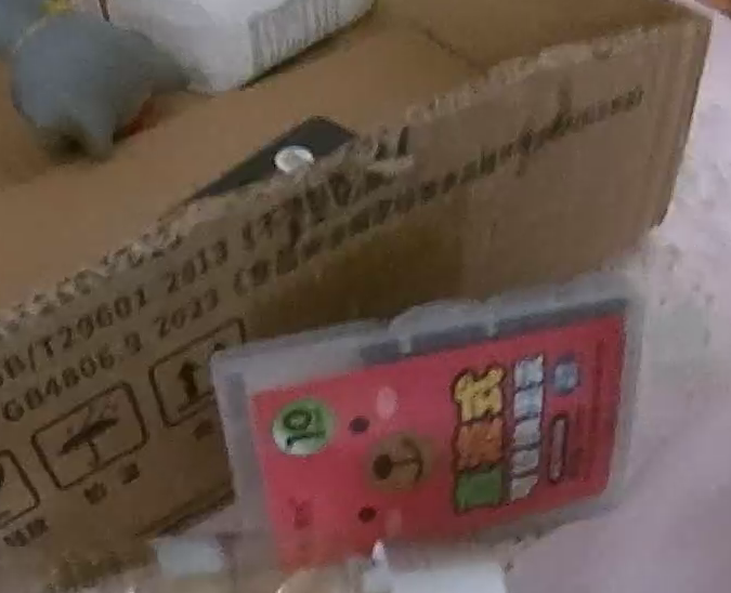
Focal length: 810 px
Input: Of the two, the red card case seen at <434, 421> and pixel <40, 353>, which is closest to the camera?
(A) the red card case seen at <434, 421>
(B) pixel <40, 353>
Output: B
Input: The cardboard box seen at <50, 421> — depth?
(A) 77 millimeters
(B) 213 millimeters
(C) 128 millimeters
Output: C
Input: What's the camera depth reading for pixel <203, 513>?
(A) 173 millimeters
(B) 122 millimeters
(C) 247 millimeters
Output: A
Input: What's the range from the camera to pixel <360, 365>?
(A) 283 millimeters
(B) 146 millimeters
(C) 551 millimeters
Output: B
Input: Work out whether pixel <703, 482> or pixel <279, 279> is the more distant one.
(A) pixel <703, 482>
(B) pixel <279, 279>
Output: A
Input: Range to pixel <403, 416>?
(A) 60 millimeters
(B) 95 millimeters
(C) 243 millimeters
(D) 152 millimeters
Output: D
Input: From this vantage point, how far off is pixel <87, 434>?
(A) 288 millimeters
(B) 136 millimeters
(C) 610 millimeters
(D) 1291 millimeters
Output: B
